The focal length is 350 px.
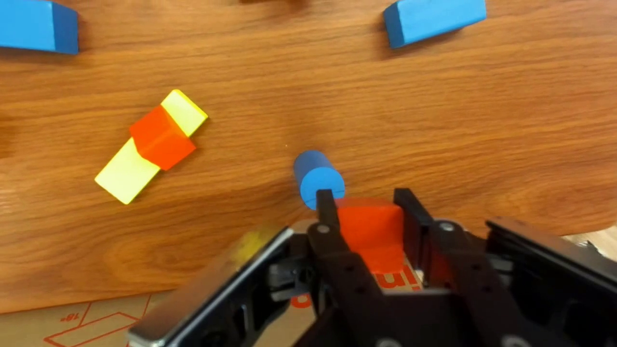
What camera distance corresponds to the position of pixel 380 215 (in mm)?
156

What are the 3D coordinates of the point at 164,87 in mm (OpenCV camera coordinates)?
(-105, -63, 256)

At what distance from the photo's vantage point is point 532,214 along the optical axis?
302 mm

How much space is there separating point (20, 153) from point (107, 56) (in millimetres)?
98

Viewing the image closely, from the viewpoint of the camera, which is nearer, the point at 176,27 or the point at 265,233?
the point at 265,233

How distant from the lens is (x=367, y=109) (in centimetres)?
27.1

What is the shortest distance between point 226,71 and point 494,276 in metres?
0.221

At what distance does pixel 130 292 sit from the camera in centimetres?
29.1

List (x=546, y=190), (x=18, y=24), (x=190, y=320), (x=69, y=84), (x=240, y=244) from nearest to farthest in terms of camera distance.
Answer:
(x=190, y=320)
(x=240, y=244)
(x=18, y=24)
(x=69, y=84)
(x=546, y=190)

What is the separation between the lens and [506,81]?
0.901 feet

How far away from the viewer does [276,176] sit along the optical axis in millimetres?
277

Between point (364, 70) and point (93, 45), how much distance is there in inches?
7.57

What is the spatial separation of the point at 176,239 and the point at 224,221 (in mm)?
41

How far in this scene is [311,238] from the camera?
0.121 metres

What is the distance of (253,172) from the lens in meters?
0.275

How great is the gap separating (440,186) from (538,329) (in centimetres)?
22.5

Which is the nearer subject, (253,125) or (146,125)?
(146,125)

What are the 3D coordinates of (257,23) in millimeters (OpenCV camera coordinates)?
(-37, -107, 250)

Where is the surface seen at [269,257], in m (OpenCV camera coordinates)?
(-0.013, 0.026, 0.110)

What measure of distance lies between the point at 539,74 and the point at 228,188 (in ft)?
0.845

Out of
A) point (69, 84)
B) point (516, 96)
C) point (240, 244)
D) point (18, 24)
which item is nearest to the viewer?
point (240, 244)

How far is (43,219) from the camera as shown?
0.271 metres

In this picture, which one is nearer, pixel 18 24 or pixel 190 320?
pixel 190 320
